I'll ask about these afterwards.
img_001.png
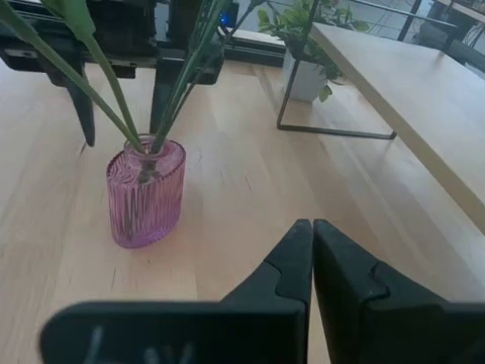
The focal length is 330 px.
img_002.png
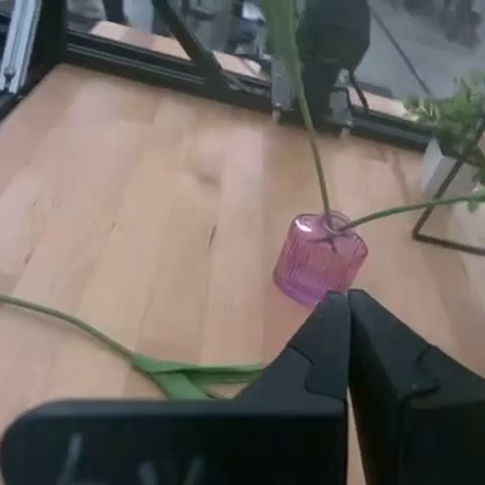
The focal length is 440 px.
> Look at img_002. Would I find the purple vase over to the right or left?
Right
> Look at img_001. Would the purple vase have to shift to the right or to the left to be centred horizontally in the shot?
Right
